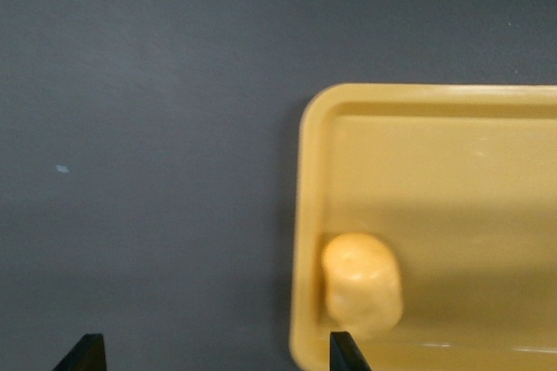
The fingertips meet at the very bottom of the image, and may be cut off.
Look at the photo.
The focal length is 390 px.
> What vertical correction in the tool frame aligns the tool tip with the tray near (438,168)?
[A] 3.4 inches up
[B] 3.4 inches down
A
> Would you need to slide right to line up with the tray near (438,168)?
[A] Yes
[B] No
A
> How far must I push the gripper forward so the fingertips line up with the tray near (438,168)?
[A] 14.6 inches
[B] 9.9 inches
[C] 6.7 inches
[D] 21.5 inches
C
